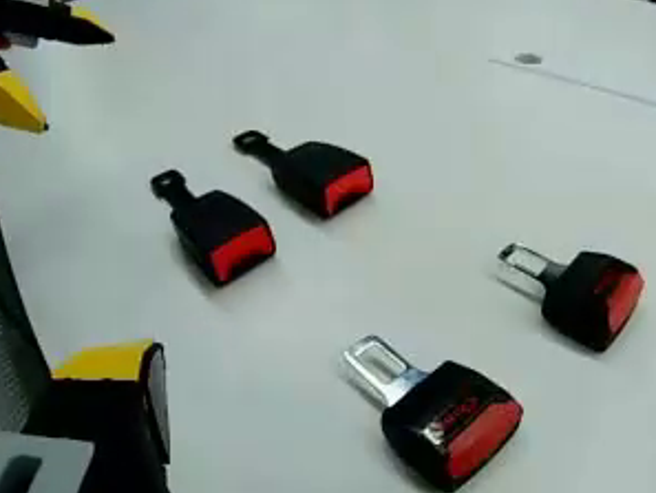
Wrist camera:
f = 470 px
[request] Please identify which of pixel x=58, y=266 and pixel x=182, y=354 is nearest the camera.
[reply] Pixel x=182, y=354.
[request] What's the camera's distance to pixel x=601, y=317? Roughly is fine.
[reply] 21 centimeters.
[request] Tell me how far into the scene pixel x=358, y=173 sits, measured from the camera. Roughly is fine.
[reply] 34 centimeters.
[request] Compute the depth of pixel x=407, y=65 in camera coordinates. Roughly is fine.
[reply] 57 centimeters.
